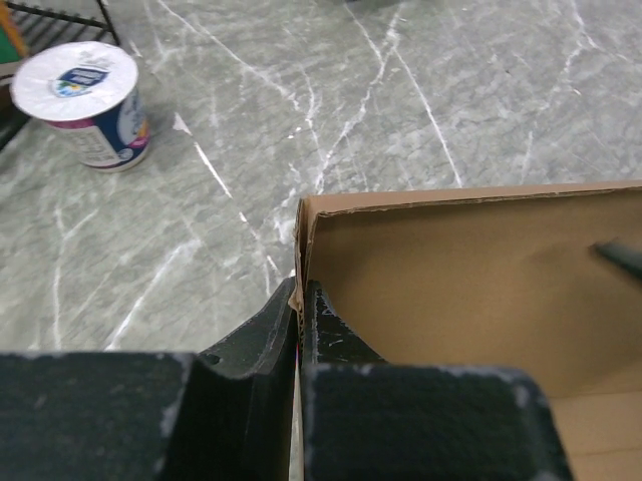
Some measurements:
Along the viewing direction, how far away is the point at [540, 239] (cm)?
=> Around 15.8 cm.
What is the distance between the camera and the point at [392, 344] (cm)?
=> That's 17.6 cm.
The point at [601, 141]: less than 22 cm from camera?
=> nope
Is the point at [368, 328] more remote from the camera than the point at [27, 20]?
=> nope
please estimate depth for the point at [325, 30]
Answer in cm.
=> Somewhere near 39.1 cm.
